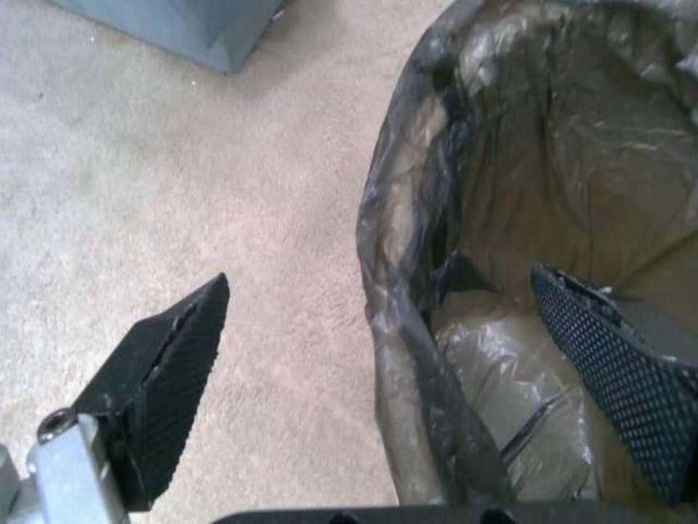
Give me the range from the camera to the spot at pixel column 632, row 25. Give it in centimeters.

It's 16.7 centimeters away.

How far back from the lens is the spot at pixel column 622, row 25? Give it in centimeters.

I'd say 16.7 centimeters.

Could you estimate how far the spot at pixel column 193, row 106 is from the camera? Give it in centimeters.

Roughly 51.1 centimeters from the viewpoint.

